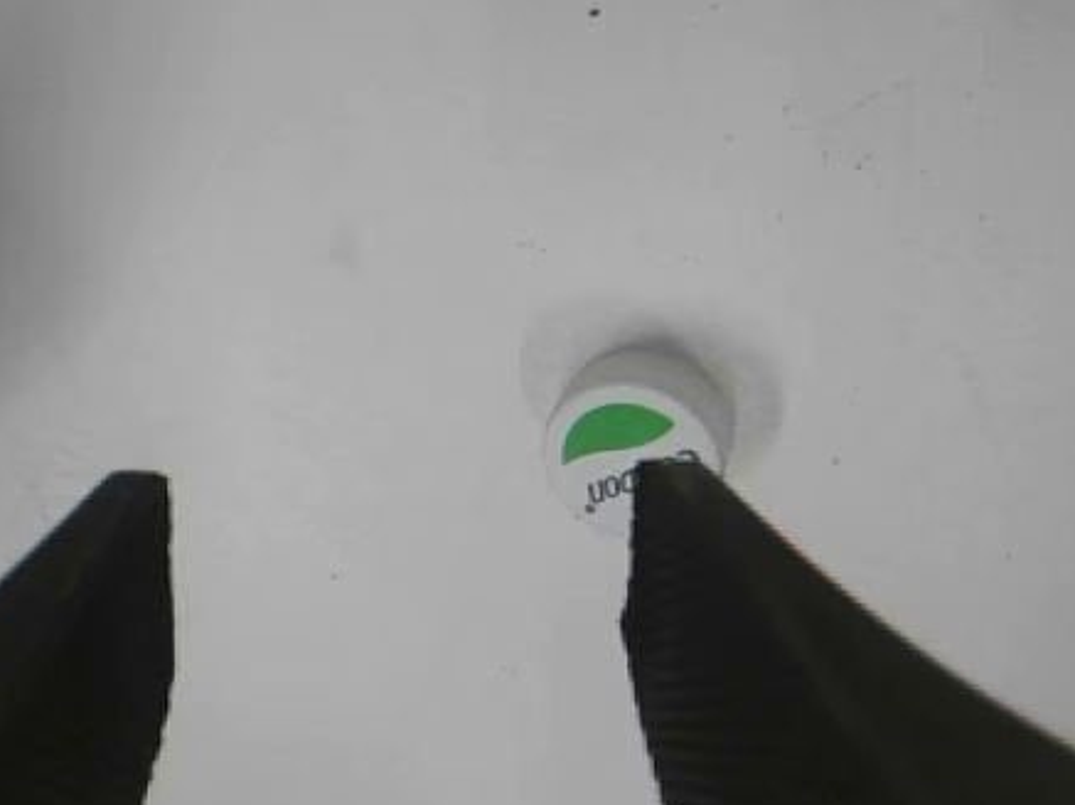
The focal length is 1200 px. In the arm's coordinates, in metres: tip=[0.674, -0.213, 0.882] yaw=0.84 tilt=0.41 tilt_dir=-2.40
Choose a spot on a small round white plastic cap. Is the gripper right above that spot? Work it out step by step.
Small round white plastic cap: at (640, 407)
Going straight down, the gripper lands at: (616, 254)
Error right in the image ≈ 0.009 m
Error up in the image ≈ -0.019 m
Image right, in the arm's axes = (cos(yaw), sin(yaw)) = (cos(0.84), sin(0.84)) = (0.667, 0.745)
Image up, in the arm's axes = (-sin(yaw), cos(yaw)) = (-0.745, 0.667)
Move = error right · image right + error up · image up = 0.009 · (0.667, 0.745) + (-0.019) · (-0.745, 0.667) = (0.020, -0.006) m
Goal = tip + move = (0.674, -0.213) + (0.020, -0.006) = (0.694, -0.219) m
Distance to move = √(0.020² + (-0.006)²) = 0.021 m
Lined up (within 0.02 m)? 0.021 ≥ 0.02, so no
